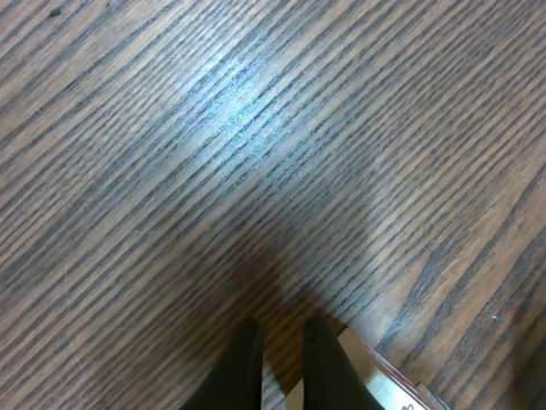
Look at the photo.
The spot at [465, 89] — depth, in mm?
117 millimeters from the camera.
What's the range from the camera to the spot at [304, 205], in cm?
Depth: 11.6 centimeters.
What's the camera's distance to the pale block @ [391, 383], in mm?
The camera is 107 millimeters from the pale block @ [391, 383].
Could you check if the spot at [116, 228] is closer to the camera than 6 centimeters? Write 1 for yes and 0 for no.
0
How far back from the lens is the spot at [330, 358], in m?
0.071 meters, roughly.
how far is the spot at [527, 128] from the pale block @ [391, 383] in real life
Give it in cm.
About 9.1 centimeters apart.
